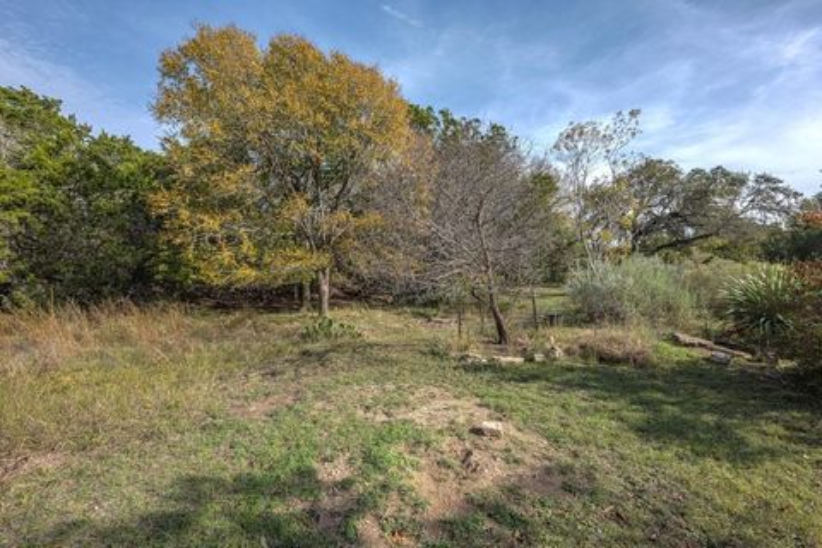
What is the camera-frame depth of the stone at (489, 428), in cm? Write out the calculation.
Opposite edges: (470, 428), (505, 429)
Physical size across the view: about 27.8 cm
Apparent size = sqrt((505 - 470)^2 + (429 - 428)^2) = 35 px
Focal length: about 450 px
Distance = focal length * physical size / apparent size = 450 * 27.8 / 35 = 357.4 cm
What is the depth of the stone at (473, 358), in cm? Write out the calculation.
Opposite edges: (459, 358), (486, 358)
Physical size across the view: about 35.1 cm
Apparent size = 486 - 459 = 27 px
Distance = focal length * physical size / apparent size = 450 * 35.1 / 27 = 585.0 cm
